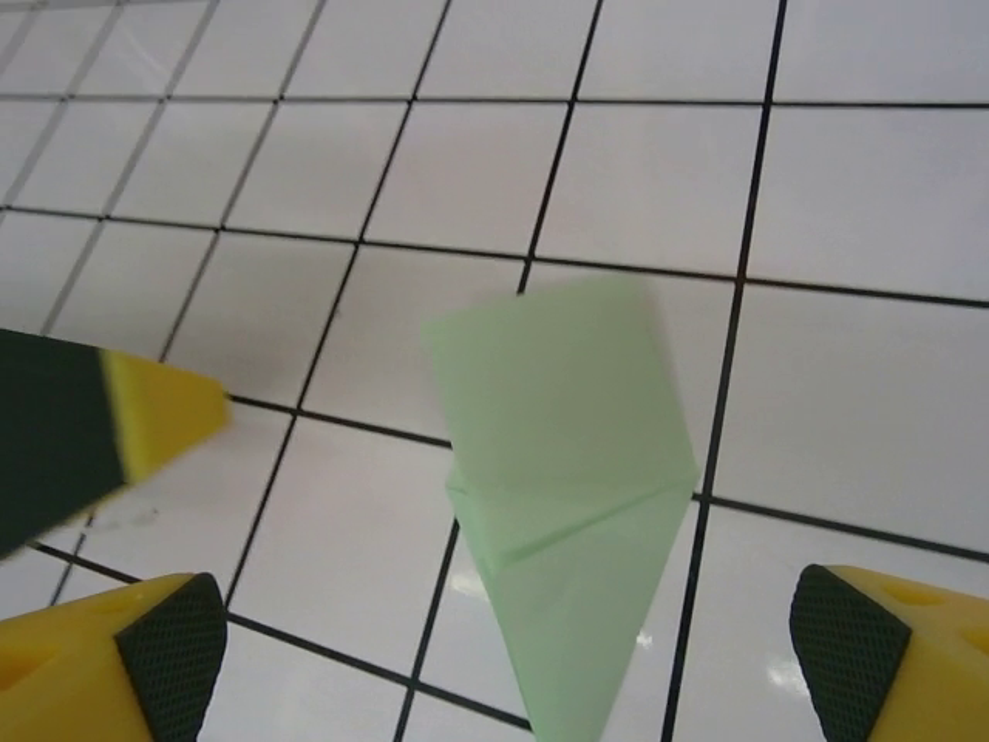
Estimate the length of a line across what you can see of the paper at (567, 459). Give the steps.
True size: about 17.1 cm
Edges: (526, 295), (623, 677)
Apparent size = sqrt((623 - 526)^2 + (677 - 295)^2) = 394 px
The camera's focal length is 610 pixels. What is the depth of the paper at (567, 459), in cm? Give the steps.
Distance = focal length * true size / apparent size = 610 * 17.1 / 394 = 26.5 cm
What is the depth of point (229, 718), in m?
0.264
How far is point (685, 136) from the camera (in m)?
0.307
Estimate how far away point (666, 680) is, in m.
0.226
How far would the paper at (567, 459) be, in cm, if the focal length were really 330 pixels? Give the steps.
Distance = focal length * true size / apparent size = 330 * 17.1 / 394 = 14.3 cm
